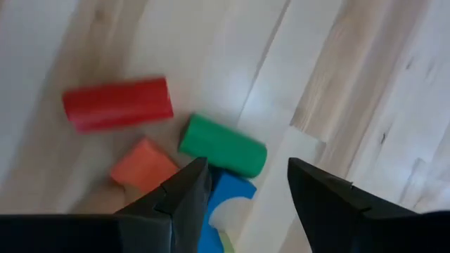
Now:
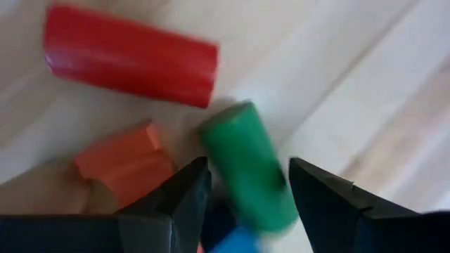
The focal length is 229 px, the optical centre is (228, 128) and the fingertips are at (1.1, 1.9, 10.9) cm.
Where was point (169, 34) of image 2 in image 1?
[133, 83]
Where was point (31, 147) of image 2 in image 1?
[81, 176]
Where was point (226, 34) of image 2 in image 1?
[168, 63]
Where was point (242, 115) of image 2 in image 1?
[194, 126]
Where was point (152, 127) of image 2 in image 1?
[146, 141]
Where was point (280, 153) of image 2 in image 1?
[238, 129]
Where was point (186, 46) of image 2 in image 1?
[145, 86]
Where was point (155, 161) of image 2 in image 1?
[156, 160]
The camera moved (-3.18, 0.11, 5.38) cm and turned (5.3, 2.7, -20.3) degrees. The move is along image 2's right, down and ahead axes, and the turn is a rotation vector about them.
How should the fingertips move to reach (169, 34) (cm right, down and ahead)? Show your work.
In image 1: (133, 83)
Lens distortion: small
With the camera's turn undone = (133, 83) rotated by (-5.3, -2.7, 20.3) degrees = (140, 72)
Disparity in y = 72 - 34 = 38 px
Pixels from centre = 72 - 128 = -56 px
Depth = (focal length × move down - pixels from centre × move ahead) / disparity = (229 × 0.11 - (-56) × 5.38) / 38 = (25.19 - (-301.28)) / 38 = 326.47 / 38 = 8.6 cm
Right of the camera = (x - centre x) × depth / focal length = (169 - 228) × 8.6 / 229 = -2.2 cm
Down from the camera = (y - centre y) × depth / focal length = (34 - 128) × 8.6 / 229 = -3.5 cm
Offset = (right, down, depth) - fingertips = (-2.2, -3.5, 8.6) - (1.1, 1.9, 10.9) = (-3.3, -5.4, -2.3) cm
Between the fingers? no
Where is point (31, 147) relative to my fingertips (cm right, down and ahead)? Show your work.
In image 1: (81, 176)
Lens distortion: small
With the camera's turn undone = (81, 176) rotated by (-5.3, -2.7, 20.3) degrees = (52, 141)
Disparity in x = 52 - 31 = 21 px
Pixels from centre = 52 - 228 = -176 px
Depth = (focal length × move right - pixels from centre × move ahead) / disparity = (229 × (-3.18) - (-176) × 5.38) / 21 = (-728.22 - (-946.88)) / 21 = 218.66 / 21 = 10.4 cm
Right of the camera ≈ -9.1 cm
Down from the camera ≈ 0.8 cm
Offset = (right, down, depth) - fingertips = (-9.1, 0.8, 10.4) - (1.1, 1.9, 10.9) = (-10.2, -1.1, -0.5) cm
Between the fingers? no
